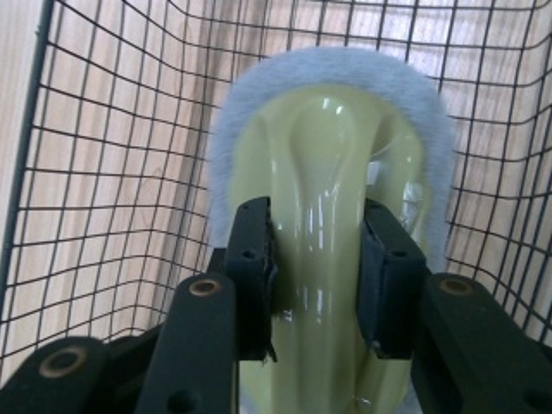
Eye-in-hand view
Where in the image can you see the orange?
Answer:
No orange in view
Depth estimate for the spot at pixel (119,351), please. Use millimetres. Digits only.
Answer:
63
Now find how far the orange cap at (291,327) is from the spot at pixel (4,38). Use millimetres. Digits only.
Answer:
Not found
Give me the range from the camera to the spot at pixel (128,50). Use millimetres. Digits only.
Answer:
196
What distance is the basket at (121,130) from the camera at in millimetres? Digits only.
Answer:
197
